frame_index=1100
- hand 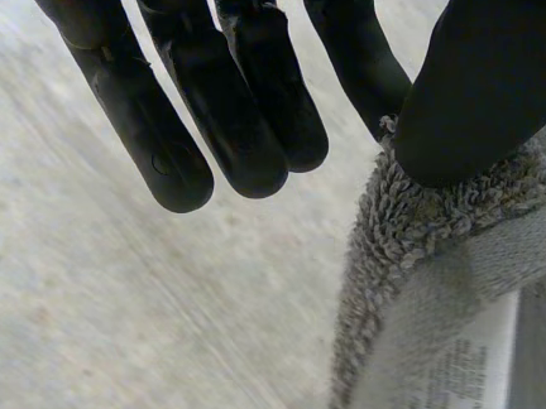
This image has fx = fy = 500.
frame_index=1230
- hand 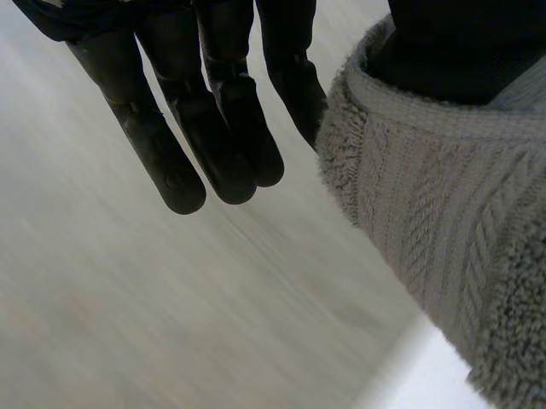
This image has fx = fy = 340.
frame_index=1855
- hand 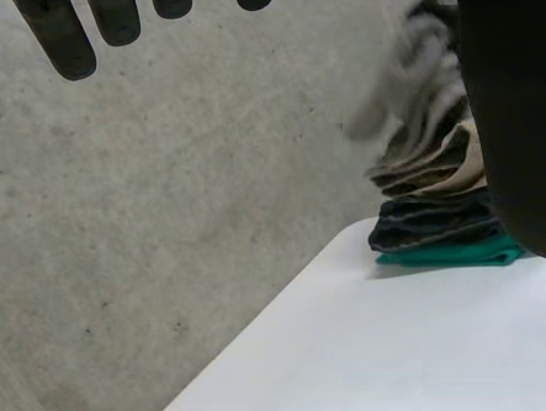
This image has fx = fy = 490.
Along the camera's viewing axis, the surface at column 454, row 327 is 20 inches out.
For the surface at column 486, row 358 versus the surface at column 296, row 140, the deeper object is the surface at column 296, row 140.
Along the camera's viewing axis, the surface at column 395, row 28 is 51 inches out.
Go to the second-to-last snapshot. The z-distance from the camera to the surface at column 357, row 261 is 22 inches.
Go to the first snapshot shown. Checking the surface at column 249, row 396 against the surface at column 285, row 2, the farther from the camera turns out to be the surface at column 285, row 2.
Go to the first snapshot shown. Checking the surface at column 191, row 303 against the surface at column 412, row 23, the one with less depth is the surface at column 191, row 303.
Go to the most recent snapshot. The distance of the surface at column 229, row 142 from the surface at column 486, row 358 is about 21 inches.
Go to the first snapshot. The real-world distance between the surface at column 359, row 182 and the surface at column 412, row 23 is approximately 12 inches.
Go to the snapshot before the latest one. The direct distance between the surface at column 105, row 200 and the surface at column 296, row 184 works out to 12 inches.
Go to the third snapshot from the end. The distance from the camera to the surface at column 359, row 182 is 29 inches.
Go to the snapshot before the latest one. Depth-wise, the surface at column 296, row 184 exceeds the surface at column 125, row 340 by 5 inches.
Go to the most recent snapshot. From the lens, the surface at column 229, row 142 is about 33 inches away.
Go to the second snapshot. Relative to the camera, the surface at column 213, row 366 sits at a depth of 18 inches.
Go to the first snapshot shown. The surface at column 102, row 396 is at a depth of 23 inches.
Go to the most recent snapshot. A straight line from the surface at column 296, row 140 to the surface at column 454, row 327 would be 21 inches long.
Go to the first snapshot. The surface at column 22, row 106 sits 25 inches from the camera.
